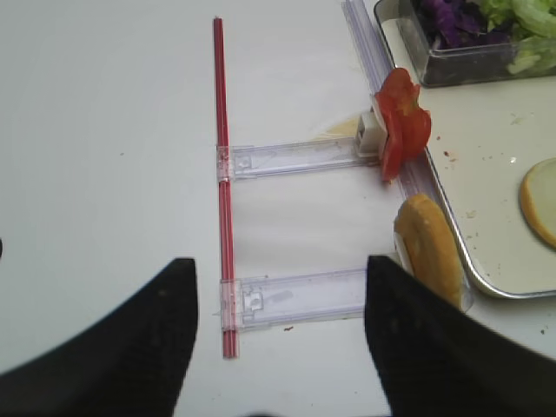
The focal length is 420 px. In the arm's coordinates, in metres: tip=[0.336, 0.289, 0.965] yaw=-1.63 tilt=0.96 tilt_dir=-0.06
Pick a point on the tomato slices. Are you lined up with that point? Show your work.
Tomato slices: at (401, 132)
Spot straight below the gripper: (278, 395)
Offset right in the picture ≈ 0.105 m
Offset up in the picture ≈ 0.192 m
Picture right, in the arm's axes = (cos(yaw), sin(yaw)) = (cos(-1.63), sin(-1.63)) = (-0.059, -0.998)
Picture up, in the arm's axes = (-sin(yaw), cos(yaw)) = (0.998, -0.059)
Move = offset right × picture right + offset up × picture up = 0.105 × (-0.059, -0.998) + 0.192 × (0.998, -0.059) = (0.185, -0.116) m
New position = tip + move = (0.336, 0.289) + (0.185, -0.116) = (0.521, 0.173) m
Length of the move = √(0.185² + (-0.116)²) = 0.218 m
Lined up (within 0.02 m)? 0.218 ≥ 0.02, so no
